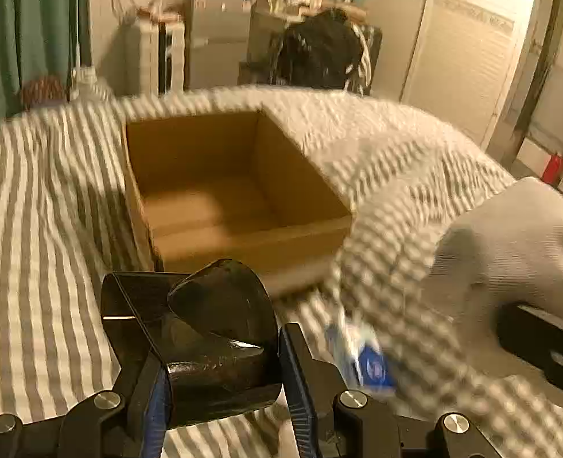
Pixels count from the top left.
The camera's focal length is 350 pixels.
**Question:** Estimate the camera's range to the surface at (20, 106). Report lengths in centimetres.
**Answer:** I'd estimate 174.3cm.

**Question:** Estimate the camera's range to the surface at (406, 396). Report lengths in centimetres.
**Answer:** I'd estimate 26.5cm.

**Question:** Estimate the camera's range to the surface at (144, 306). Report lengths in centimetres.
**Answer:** I'd estimate 11.8cm.

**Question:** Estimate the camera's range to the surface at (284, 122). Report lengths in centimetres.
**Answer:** I'd estimate 61.9cm.

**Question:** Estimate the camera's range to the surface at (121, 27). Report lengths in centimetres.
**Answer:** I'd estimate 183.8cm.

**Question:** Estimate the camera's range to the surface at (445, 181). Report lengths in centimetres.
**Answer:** I'd estimate 57.3cm.

